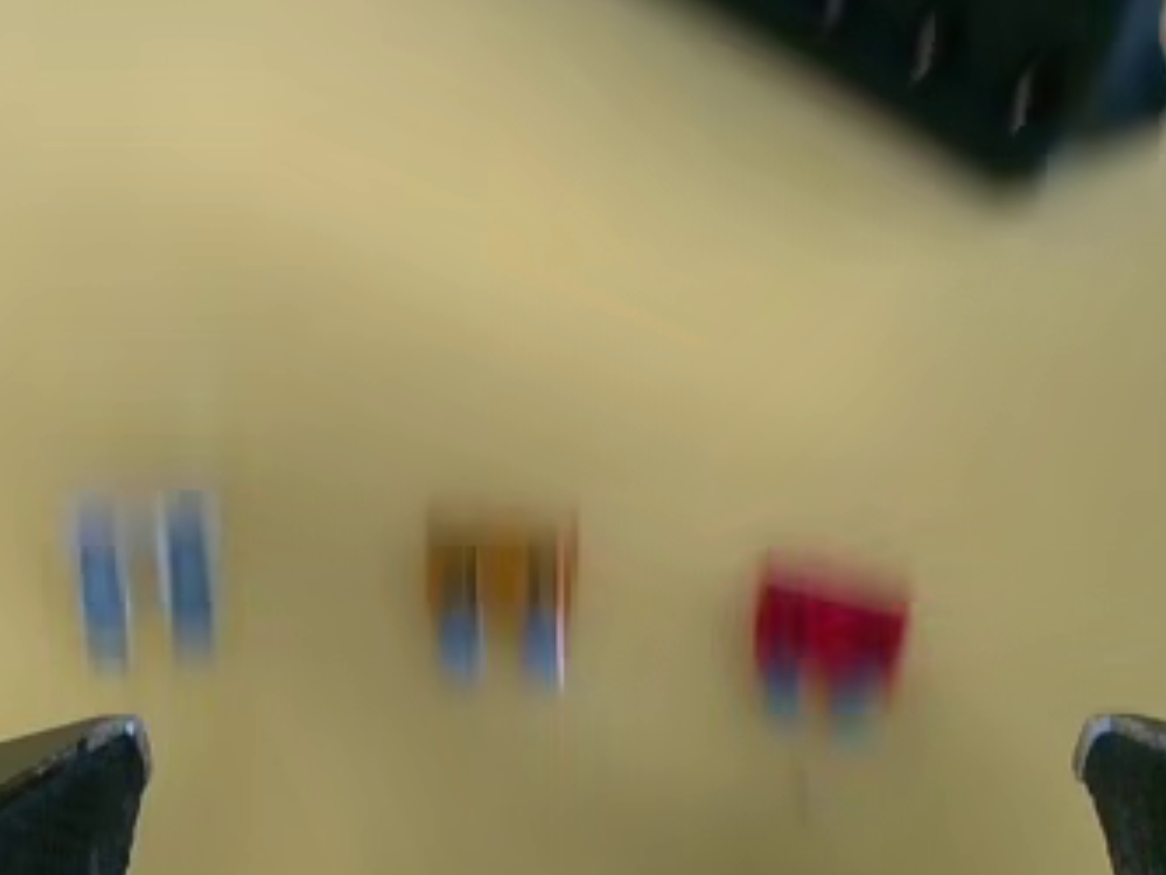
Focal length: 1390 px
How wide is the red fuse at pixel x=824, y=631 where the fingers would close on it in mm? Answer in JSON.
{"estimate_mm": 18}
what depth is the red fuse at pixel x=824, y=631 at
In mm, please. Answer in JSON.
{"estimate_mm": 179}
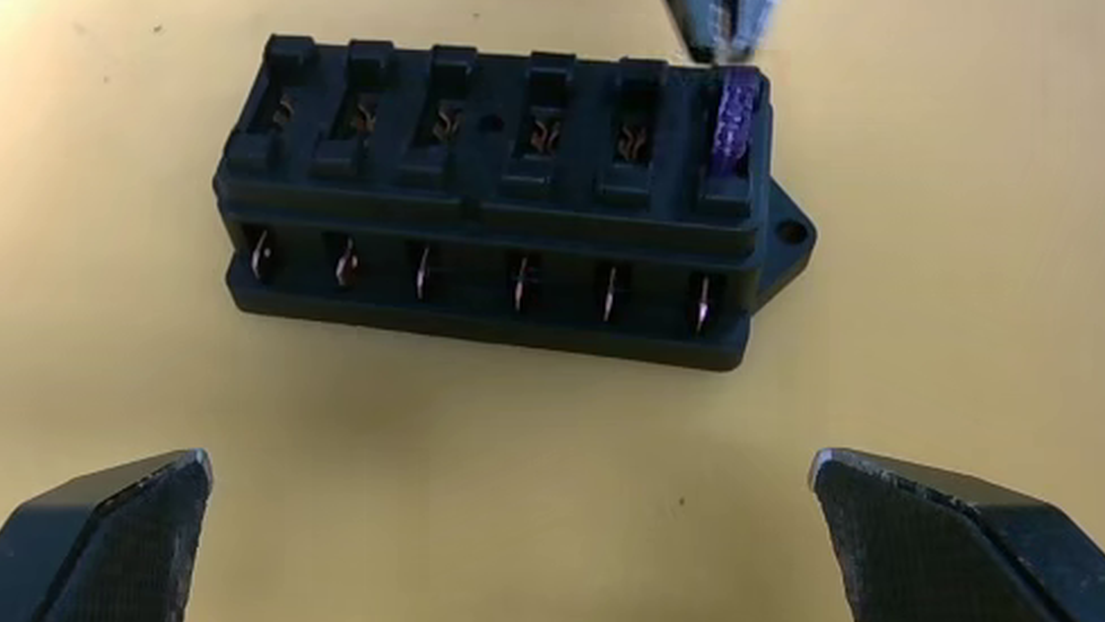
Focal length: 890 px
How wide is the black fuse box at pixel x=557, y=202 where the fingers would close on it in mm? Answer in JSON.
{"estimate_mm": 48}
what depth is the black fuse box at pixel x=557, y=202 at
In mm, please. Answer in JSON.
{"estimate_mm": 137}
